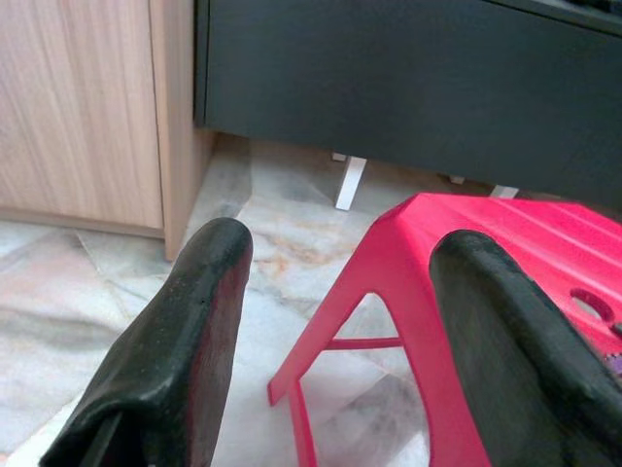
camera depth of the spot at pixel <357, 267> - 0.400 m
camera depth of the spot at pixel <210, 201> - 0.974 m
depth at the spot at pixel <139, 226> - 0.750 m
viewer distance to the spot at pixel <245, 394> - 0.653 m
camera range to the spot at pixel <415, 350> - 0.293 m
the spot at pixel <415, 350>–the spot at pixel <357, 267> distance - 0.123 m
